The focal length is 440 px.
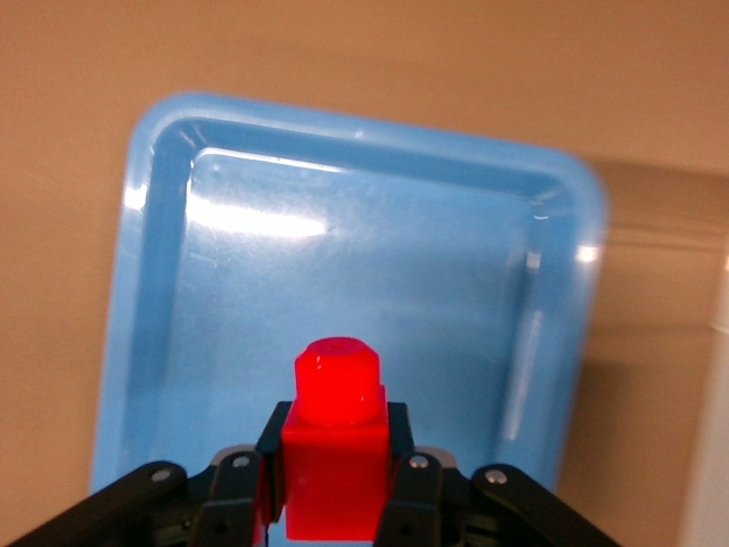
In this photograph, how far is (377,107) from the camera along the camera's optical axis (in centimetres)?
27.3

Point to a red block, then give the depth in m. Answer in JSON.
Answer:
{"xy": [336, 455], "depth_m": 0.120}

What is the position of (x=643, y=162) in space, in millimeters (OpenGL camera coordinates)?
(174, 74, -277)

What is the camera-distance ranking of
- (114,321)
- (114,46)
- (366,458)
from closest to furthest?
(366,458) < (114,321) < (114,46)

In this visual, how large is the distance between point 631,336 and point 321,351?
0.800 feet

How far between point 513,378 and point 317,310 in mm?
132

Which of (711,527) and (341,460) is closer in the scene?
(341,460)

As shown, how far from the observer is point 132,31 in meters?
0.27

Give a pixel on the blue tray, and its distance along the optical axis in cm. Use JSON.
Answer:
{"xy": [342, 250], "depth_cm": 27.8}

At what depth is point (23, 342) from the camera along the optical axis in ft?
0.92

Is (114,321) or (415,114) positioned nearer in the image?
(114,321)

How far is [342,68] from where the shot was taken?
0.893 ft

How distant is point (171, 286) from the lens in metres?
0.27

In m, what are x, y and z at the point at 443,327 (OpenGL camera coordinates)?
(0.048, -0.031, -0.282)

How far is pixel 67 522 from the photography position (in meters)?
0.09

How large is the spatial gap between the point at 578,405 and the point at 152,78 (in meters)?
0.34

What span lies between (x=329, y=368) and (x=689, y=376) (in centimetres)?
27.9

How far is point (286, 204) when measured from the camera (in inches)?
10.82

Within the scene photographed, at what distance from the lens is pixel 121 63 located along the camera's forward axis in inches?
10.66
